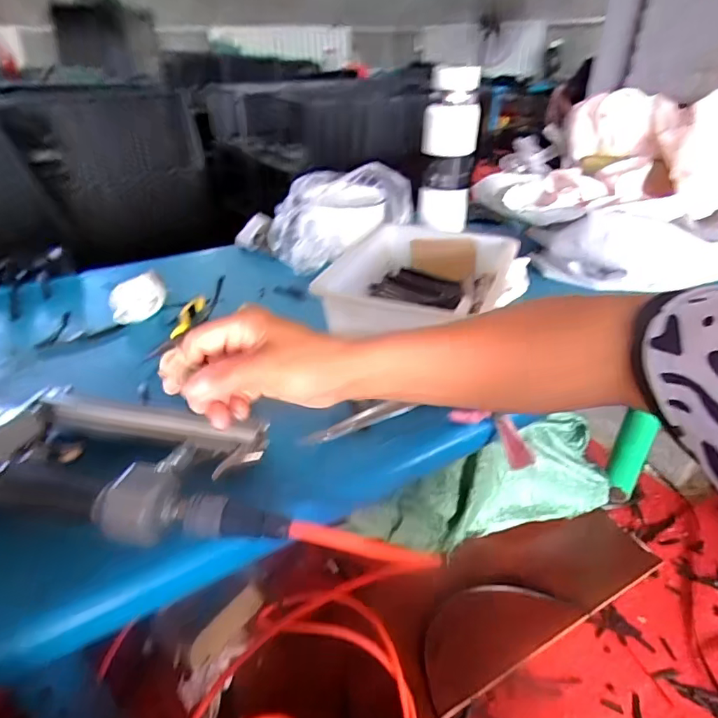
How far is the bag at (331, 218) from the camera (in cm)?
82.1
